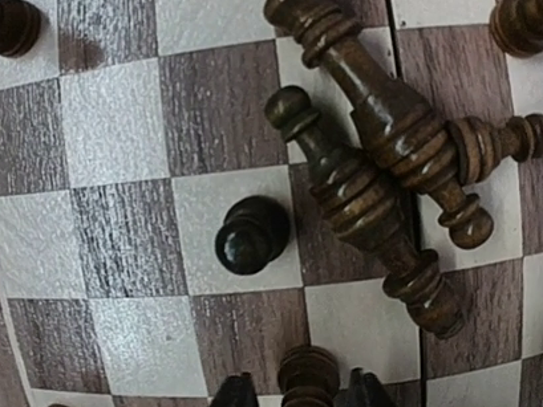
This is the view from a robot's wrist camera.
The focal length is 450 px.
Report the point-to-point distance between the surface at (450, 23) and the surface at (189, 159). Report lengths in centimeters. Format: JSON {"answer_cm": 7.3}
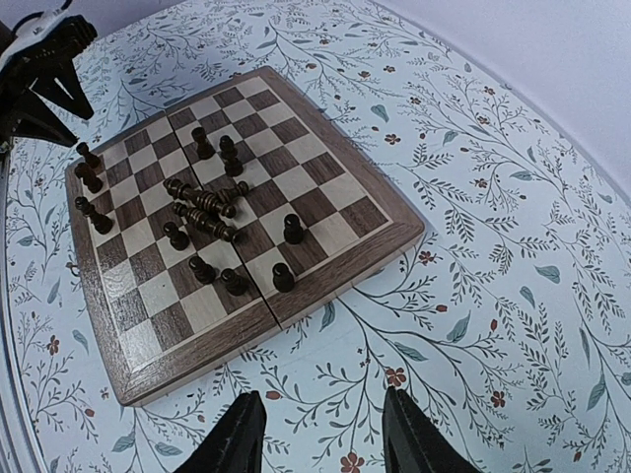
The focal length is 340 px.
Report the point-to-point distance between the surface at (541, 203) and the surface at (469, 212). Report lengths in centimeters. Format: JSON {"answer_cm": 9.7}
